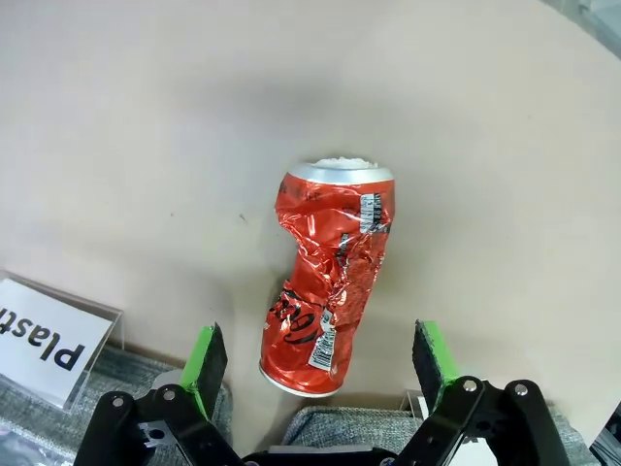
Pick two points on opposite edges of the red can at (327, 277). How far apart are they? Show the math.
Physical size ≈ 12.6 cm
Edges: (315, 397), (340, 157)
Size in the image = √((340 - 315)² + (397 - 157)²) = 241 px
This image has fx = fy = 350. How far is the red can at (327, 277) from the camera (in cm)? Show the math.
Distance from the camera = focal length · physical size / size in the image = 350 · 12.6 / 241 = 18.3 cm
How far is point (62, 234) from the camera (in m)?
0.199
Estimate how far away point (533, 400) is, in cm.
8.0
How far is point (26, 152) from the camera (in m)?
0.183
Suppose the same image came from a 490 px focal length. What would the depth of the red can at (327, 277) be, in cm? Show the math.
Distance from the camera = focal length · physical size / size in the image = 490 · 12.6 / 241 = 25.6 cm
